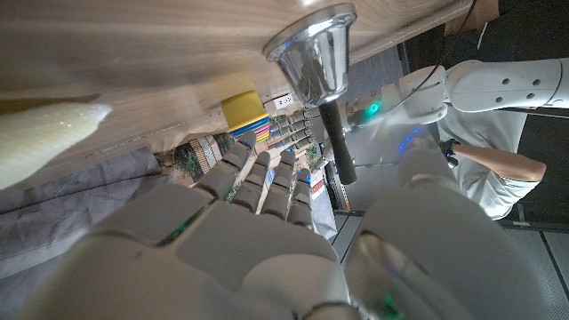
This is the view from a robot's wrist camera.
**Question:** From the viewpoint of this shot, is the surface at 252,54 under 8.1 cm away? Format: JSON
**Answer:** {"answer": false}

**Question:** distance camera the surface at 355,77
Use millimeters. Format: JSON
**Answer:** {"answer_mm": 1979}

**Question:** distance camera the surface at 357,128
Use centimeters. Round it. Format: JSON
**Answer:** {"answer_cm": 41}

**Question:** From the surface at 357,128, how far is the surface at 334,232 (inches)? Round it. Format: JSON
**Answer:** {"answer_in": 41}

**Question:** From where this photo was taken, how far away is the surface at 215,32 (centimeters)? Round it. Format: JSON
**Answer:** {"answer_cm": 10}

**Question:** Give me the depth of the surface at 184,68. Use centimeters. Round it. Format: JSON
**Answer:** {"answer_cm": 13}

